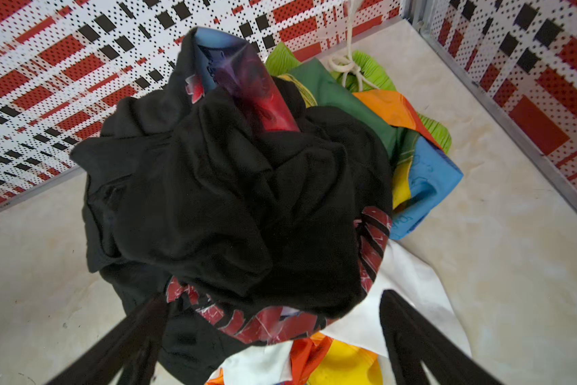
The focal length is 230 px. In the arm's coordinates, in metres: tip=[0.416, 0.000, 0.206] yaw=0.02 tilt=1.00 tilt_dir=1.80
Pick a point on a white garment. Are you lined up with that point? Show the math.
White garment: at (406, 276)
Spot straight below the gripper: (295, 307)
Error right in the image ≈ 0.085 m
Error up in the image ≈ 0.024 m
Image right, in the arm's axes = (cos(yaw), sin(yaw)) = (cos(0.02), sin(0.02)) = (1.000, 0.020)
Image up, in the arm's axes = (-sin(yaw), cos(yaw)) = (-0.020, 1.000)
Move = error right * image right + error up * image up = 0.085 * (1.000, 0.020) + 0.024 * (-0.020, 1.000) = (0.085, 0.026) m
Goal = tip + move = (0.416, 0.000) + (0.085, 0.026) = (0.501, 0.026) m
Length of the move = sqrt(0.085^2 + 0.026^2) = 0.089 m
Lined up (within 0.02 m)? 0.089 >= 0.02, so no
